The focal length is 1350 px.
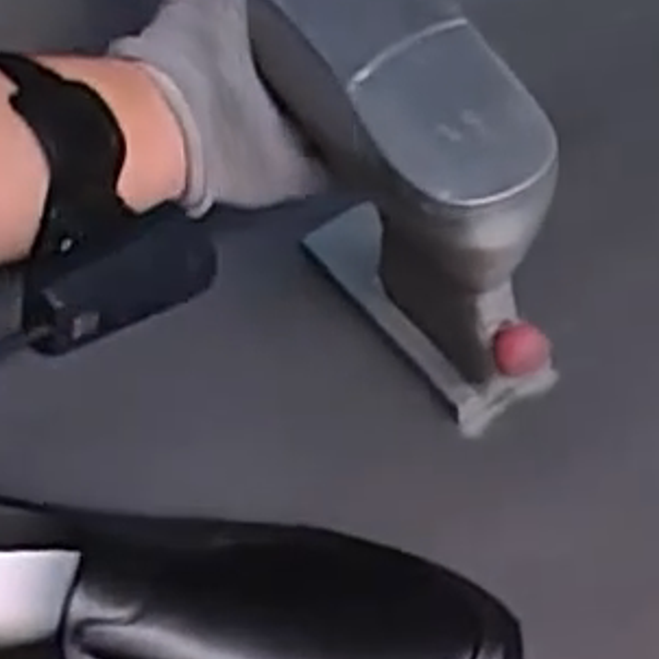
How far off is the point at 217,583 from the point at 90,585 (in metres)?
0.050

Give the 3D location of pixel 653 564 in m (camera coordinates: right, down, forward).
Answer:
(0.152, 0.110, 0.619)

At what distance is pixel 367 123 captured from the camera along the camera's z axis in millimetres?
558

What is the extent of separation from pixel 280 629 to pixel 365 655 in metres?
0.036

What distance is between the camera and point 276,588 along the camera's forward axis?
561 millimetres

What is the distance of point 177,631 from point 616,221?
1.201ft

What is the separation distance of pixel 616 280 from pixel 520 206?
0.234 m

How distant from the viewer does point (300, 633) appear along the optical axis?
54.9 cm

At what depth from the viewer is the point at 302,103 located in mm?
601

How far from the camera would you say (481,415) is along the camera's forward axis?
0.654 metres

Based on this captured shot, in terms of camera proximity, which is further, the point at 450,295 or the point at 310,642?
the point at 450,295

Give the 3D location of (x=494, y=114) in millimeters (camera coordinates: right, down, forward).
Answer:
(67, -87, 551)

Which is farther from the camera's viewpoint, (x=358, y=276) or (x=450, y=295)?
(x=358, y=276)

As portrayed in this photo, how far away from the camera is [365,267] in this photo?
28.12 inches

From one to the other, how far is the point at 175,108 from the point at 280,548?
18.7 centimetres

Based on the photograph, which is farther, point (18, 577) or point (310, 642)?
point (18, 577)

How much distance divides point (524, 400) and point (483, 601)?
0.487 ft

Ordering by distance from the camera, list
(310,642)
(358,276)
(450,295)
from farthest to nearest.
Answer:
(358,276)
(450,295)
(310,642)

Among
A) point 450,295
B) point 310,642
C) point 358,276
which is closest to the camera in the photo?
point 310,642

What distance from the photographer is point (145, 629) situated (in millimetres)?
537

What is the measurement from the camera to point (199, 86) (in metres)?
0.557

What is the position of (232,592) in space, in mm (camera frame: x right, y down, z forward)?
(-40, 108, 558)

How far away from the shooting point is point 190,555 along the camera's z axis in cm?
57.4
